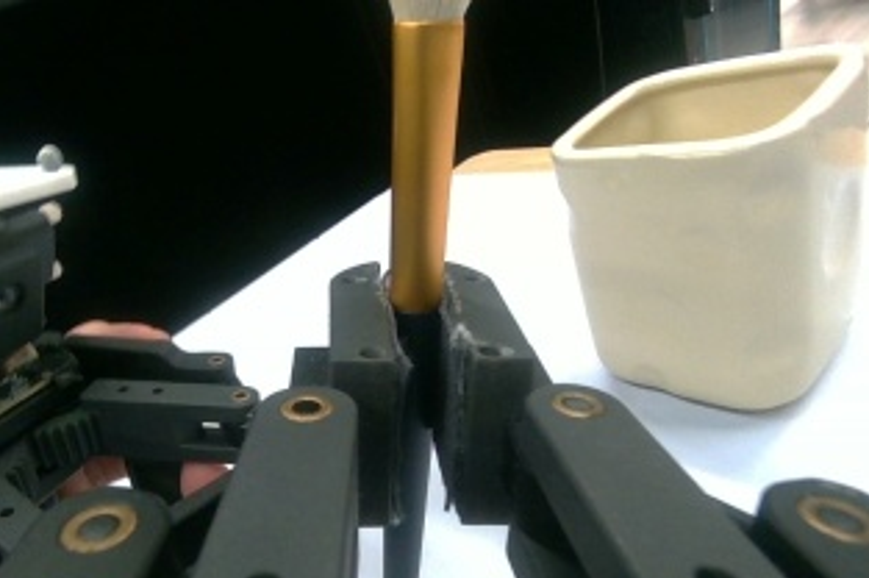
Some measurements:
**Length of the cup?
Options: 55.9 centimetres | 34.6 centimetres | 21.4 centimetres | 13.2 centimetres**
13.2 centimetres

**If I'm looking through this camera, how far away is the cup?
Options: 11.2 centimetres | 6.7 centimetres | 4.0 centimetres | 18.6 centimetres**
18.6 centimetres

